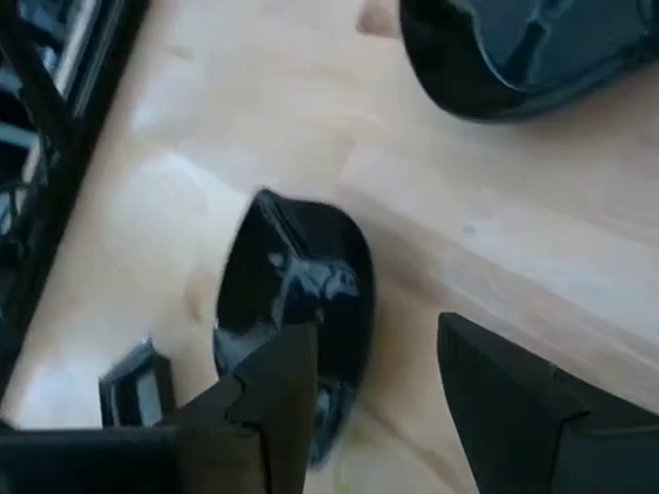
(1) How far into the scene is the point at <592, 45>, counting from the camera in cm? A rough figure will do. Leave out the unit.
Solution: 11
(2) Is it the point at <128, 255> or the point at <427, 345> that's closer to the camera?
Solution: point at <427, 345>
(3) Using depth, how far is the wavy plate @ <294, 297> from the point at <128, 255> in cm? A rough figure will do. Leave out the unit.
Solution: 19
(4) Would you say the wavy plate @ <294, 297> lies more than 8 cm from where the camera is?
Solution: yes
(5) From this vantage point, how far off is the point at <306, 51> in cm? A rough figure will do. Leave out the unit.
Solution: 22
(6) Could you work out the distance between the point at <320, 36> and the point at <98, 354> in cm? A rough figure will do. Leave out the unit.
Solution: 25
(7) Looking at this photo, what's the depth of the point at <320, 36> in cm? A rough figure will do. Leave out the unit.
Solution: 21
